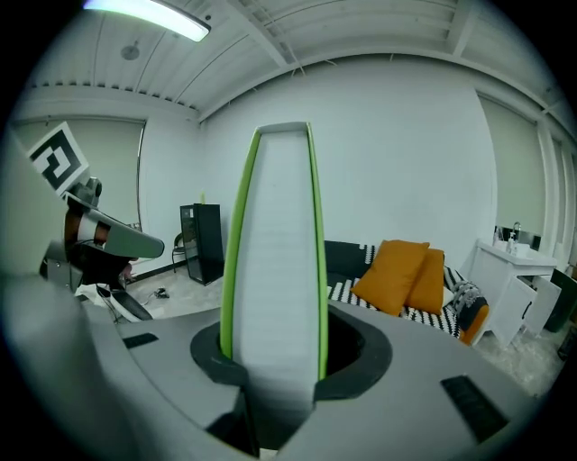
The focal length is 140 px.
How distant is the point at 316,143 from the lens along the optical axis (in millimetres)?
1216

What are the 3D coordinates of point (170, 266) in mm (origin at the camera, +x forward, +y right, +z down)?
(1879, -2064, 611)

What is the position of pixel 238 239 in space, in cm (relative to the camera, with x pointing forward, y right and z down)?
(8.9, -3.5, 0.5)

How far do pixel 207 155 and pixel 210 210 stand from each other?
4.172 feet

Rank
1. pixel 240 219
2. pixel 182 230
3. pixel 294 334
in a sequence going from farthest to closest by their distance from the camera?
pixel 182 230 > pixel 240 219 > pixel 294 334

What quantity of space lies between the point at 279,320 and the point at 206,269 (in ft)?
6.42

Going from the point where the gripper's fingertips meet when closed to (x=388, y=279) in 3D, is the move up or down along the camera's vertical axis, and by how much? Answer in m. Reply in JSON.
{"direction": "down", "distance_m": 0.248}

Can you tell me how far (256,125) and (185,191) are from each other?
166.2 centimetres

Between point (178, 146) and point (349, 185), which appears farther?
point (178, 146)

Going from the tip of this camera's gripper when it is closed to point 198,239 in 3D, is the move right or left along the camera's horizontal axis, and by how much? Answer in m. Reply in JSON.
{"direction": "left", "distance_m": 1.111}

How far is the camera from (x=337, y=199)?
3.982ft

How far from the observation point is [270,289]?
0.08 metres

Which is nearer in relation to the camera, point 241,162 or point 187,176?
point 241,162

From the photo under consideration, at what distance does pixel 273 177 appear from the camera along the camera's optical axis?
10.3 cm

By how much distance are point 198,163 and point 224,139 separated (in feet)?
2.58

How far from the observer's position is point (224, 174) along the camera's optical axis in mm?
1915

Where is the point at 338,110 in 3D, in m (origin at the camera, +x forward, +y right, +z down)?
(1.052, 0.484, -1.218)

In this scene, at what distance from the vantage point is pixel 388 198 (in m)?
1.01

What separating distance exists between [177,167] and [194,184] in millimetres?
427

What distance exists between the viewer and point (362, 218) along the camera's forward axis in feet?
3.72

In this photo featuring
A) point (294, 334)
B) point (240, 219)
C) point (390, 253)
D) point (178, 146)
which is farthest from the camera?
point (178, 146)

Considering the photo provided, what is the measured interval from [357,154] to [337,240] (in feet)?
2.73

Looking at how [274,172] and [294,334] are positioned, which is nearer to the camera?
[294,334]

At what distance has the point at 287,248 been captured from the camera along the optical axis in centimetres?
8.5

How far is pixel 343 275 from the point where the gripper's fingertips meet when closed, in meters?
1.22

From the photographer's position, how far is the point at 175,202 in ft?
6.26

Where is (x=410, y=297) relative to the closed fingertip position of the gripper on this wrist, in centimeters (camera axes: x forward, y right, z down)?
(52.8, 75.8, 35.8)
